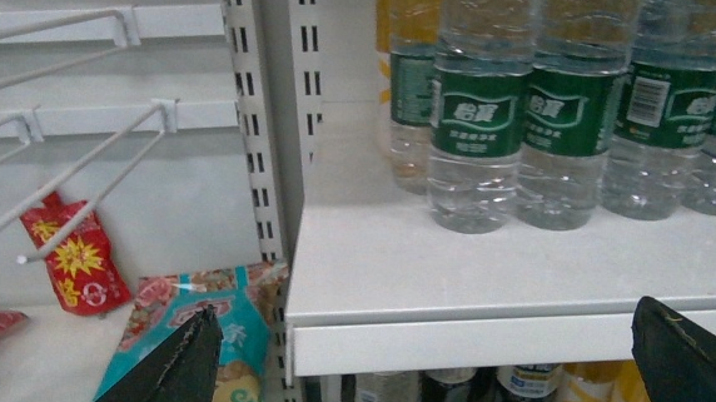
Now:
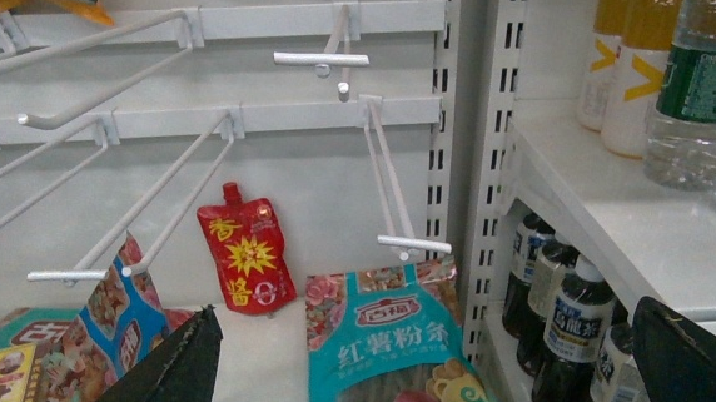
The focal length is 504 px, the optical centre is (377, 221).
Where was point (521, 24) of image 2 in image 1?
[314, 27]
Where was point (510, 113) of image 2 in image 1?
[320, 116]
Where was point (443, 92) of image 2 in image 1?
[250, 95]
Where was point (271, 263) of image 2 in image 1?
[98, 264]
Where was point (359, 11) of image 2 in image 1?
[134, 16]
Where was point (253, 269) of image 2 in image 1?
[80, 271]
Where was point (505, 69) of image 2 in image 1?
[307, 72]
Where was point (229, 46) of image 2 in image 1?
[16, 51]
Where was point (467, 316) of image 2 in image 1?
hidden
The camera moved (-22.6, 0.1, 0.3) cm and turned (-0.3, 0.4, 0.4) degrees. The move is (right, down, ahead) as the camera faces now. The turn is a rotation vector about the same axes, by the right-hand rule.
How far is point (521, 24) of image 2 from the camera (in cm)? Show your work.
Match in image 1: (314, 27)
Lens distortion: small
Corrected for the turn = (314, 27) rotated by (0.3, -0.4, -0.4) degrees = (309, 24)
Parallax in x = 309 - 521 = -212 px
Pixels from centre = 309 - 377 = -68 px
Depth = (focal length * move right - pixels from centre * move ahead) / parallax = (504 * (-22.6) - (-68) * 0.3) / (-212) = (-11390.4 - (-20.4)) / (-212) = -11370 / (-212) = 53.6 cm
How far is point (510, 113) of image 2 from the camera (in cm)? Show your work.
Match in image 1: (320, 116)
Lens distortion: small
Corrected for the turn = (320, 116) rotated by (0.3, -0.4, -0.4) degrees = (316, 114)
Parallax in x = 316 - 510 = -194 px
Pixels from centre = 316 - 377 = -61 px
Depth = (focal length * move right - pixels from centre * move ahead) / parallax = (504 * (-22.6) - (-61) * 0.3) / (-194) = (-11390.4 - (-18.3)) / (-194) = -11372.1 / (-194) = 58.6 cm
